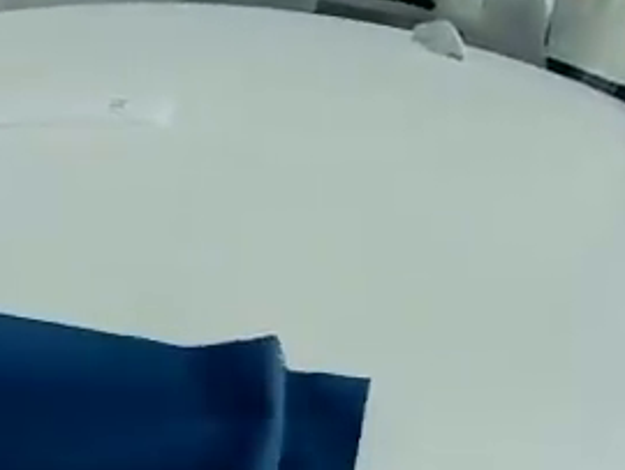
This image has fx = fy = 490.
estimated depth of the point at (82,304) = 17 cm
estimated depth of the point at (156,26) = 60 cm
estimated depth of the point at (524,299) = 23 cm
estimated depth of the point at (496,3) = 168 cm
estimated depth of the point at (304,255) = 22 cm
estimated depth of the point at (399,165) = 32 cm
the point at (288,417) depth estimate = 13 cm
